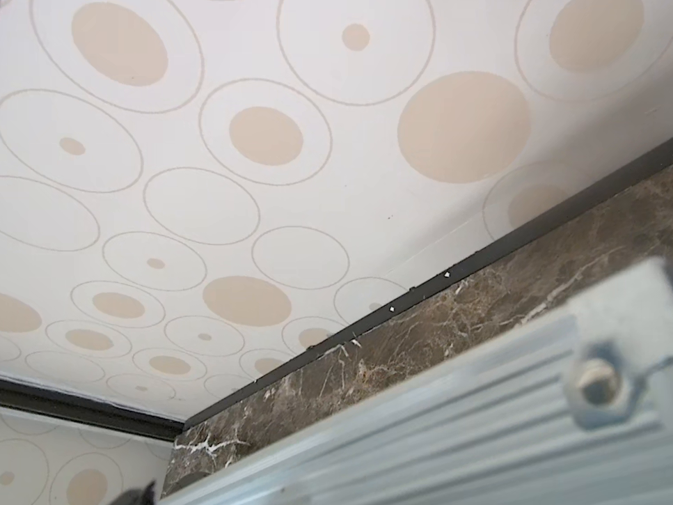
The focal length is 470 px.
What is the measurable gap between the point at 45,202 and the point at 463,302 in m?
0.395

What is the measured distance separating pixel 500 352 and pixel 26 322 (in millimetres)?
705

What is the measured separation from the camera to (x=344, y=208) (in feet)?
1.458

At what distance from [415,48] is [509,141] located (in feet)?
0.368

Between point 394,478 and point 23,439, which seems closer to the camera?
point 394,478

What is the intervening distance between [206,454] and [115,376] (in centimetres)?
18.5

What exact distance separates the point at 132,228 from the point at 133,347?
265mm

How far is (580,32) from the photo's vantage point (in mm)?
294

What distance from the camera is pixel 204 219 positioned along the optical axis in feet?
1.538

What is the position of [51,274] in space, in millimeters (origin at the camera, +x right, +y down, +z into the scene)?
(-312, 23, 554)

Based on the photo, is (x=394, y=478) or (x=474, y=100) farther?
(x=474, y=100)

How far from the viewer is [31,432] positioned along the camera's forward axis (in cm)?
79.8

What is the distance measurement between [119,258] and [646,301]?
536 millimetres

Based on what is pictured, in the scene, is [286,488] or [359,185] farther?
[359,185]

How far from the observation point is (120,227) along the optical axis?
0.485 m

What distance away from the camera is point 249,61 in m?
0.332

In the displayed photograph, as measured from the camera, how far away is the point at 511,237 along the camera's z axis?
16.67 inches

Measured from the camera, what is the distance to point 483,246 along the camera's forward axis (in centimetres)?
45.4

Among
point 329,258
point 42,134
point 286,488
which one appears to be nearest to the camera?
point 286,488

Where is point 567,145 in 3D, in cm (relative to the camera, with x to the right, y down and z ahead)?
(19.0, -8.1, 36.4)

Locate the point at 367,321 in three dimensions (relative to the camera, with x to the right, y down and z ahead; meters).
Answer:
(0.040, 0.076, 0.558)

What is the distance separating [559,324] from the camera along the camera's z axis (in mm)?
73

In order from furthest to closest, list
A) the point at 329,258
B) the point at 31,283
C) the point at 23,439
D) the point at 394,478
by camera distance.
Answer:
the point at 23,439, the point at 31,283, the point at 329,258, the point at 394,478
